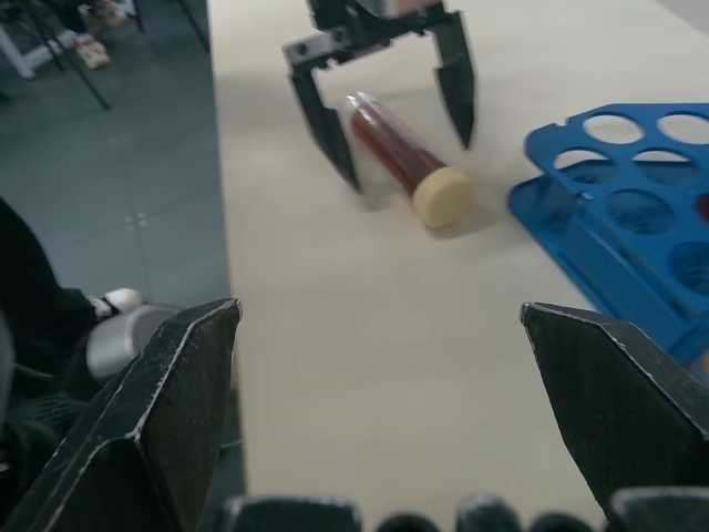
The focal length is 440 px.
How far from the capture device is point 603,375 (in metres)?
0.07

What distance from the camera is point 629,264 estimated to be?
0.611ft

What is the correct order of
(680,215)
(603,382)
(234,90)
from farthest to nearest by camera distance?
1. (234,90)
2. (680,215)
3. (603,382)

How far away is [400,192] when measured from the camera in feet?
0.88

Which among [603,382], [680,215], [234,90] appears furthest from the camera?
[234,90]

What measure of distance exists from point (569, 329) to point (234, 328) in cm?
6.8

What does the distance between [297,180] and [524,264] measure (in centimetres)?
14.7

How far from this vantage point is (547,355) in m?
0.09

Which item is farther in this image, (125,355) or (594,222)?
(125,355)

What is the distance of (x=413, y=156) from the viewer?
9.88 inches

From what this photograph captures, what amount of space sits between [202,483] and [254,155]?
259 millimetres

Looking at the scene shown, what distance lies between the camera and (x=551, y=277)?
0.730ft

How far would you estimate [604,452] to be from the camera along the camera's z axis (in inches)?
2.84

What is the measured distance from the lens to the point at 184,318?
78mm

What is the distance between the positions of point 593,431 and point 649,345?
0.02m

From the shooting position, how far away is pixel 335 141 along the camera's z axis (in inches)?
9.75

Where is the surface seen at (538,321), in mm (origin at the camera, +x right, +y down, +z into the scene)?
(41, 12, 92)

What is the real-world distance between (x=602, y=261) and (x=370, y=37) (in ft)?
0.53

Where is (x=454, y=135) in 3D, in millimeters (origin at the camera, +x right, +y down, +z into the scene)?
(71, -88, 290)

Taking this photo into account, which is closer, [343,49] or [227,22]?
[343,49]

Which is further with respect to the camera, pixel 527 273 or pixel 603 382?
pixel 527 273

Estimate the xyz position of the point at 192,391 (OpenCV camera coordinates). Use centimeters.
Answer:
(-2.5, 2.0, 6.9)
